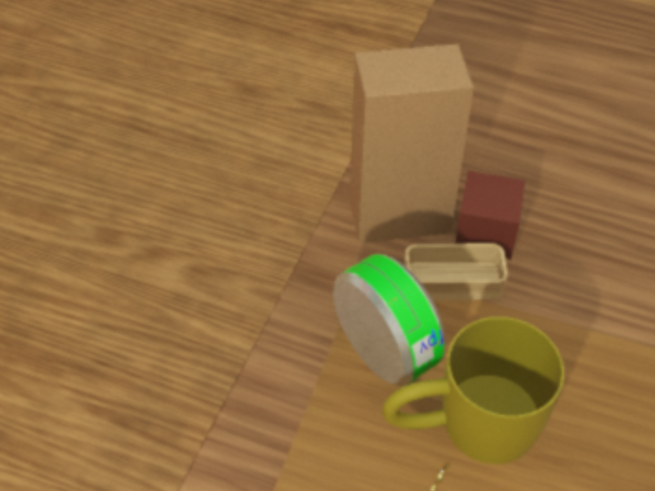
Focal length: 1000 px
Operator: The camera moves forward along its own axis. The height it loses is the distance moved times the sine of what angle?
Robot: 52°
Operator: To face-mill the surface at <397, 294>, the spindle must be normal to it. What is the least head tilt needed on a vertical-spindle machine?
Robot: 12°
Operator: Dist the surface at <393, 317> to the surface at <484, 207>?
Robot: 150 mm
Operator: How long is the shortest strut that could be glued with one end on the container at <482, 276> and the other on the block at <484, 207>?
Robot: 7 mm
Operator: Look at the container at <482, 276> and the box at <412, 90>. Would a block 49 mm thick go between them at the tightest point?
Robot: No
